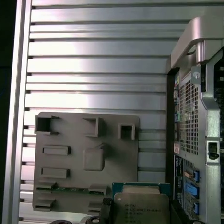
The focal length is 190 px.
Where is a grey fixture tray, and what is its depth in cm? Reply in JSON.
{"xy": [85, 158], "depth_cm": 25.8}
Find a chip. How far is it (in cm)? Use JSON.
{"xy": [141, 209], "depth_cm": 12.2}
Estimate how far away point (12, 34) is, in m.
1.315
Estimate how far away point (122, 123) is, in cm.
39.6
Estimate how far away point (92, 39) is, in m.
0.420
